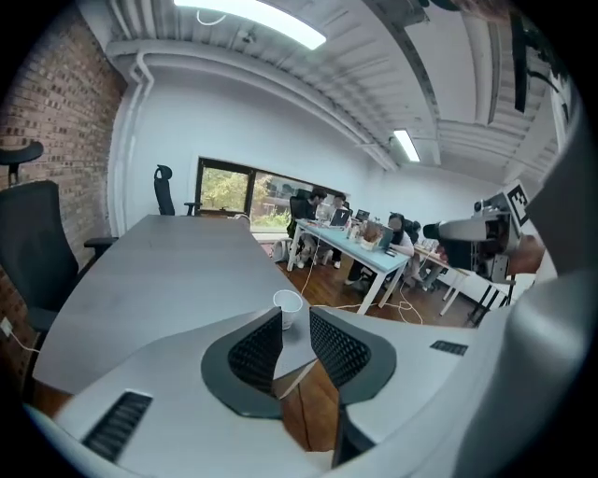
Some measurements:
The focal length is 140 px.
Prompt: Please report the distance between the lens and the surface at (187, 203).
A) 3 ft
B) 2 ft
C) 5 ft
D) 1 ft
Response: C) 5 ft

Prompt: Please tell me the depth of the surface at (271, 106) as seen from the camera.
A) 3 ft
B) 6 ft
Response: B) 6 ft

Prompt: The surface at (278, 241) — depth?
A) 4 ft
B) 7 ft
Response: B) 7 ft

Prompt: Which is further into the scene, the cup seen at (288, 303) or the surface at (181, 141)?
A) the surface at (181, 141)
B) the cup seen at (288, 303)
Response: A) the surface at (181, 141)

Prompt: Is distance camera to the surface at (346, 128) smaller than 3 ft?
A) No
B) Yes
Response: A) No

